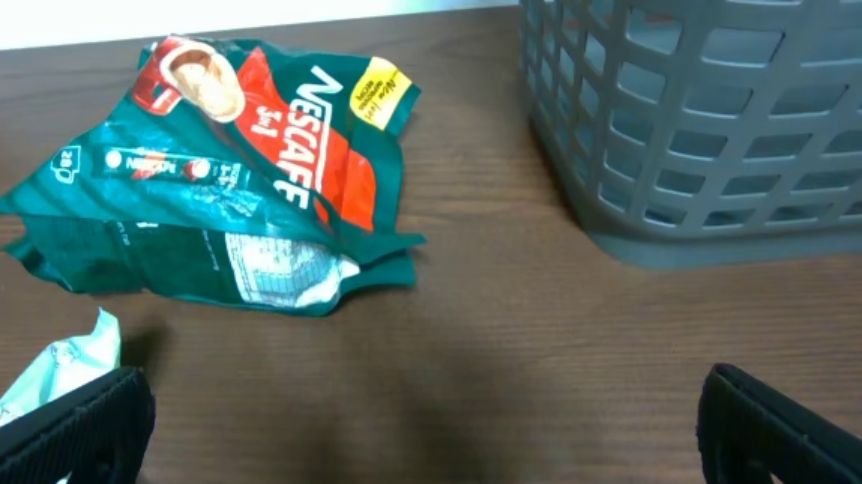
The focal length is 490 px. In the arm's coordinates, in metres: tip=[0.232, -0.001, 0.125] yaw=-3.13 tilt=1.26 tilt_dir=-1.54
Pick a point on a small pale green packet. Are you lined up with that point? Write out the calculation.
Small pale green packet: at (44, 382)
Going straight down, the gripper lands: below the image
Offset right in the image: about -0.149 m
Offset up in the image: about 0.054 m
Image right, in the arm's axes = (cos(yaw), sin(yaw)) = (cos(-3.13), sin(-3.13)) = (-1.000, -0.012)
Image up, in the arm's axes = (-sin(yaw), cos(yaw)) = (0.012, -1.000)
Move = offset right * image right + offset up * image up = -0.149 * (-1.000, -0.012) + 0.054 * (0.012, -1.000) = (0.150, -0.052) m
Target = tip + move = (0.232, -0.001) + (0.150, -0.052) = (0.382, -0.053) m
Length of the move = sqrt(0.150^2 + (-0.052)^2) = 0.159 m
Lined up (within 0.02 m)? 0.159 >= 0.02, so no
